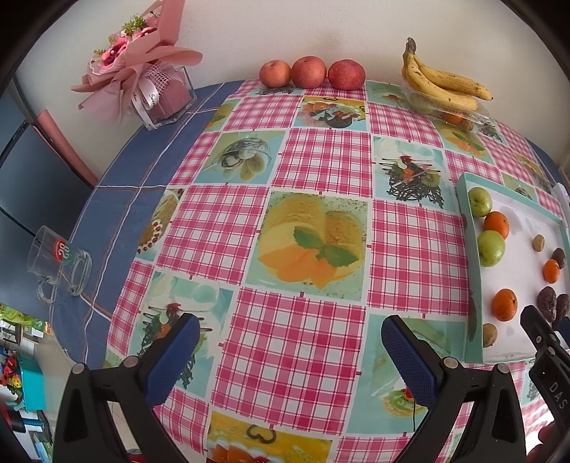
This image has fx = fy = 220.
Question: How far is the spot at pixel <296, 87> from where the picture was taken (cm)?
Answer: Around 37.8cm.

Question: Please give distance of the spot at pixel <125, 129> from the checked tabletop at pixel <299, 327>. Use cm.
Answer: Around 64.6cm.

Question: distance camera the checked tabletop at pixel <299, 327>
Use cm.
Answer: Around 18.9cm.

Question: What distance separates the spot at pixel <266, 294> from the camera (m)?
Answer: Around 0.206m.

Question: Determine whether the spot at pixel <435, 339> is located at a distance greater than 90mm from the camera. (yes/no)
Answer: Yes.

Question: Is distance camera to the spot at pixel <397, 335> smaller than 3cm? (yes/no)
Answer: No.

